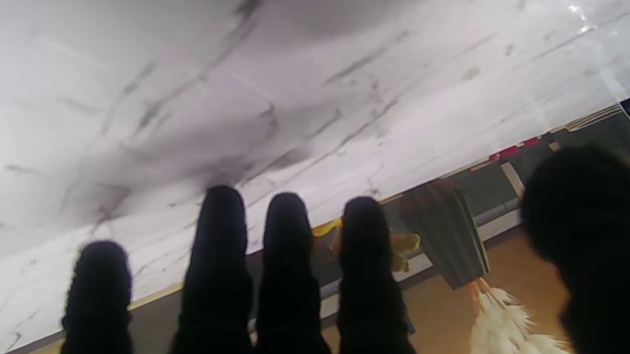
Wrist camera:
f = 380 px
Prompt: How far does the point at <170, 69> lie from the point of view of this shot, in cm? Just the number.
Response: 7.4

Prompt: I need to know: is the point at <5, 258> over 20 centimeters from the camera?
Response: no

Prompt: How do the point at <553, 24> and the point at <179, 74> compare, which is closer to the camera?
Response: point at <179, 74>

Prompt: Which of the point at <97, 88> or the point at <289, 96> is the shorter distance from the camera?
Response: point at <97, 88>

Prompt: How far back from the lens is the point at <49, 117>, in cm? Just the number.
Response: 7.1

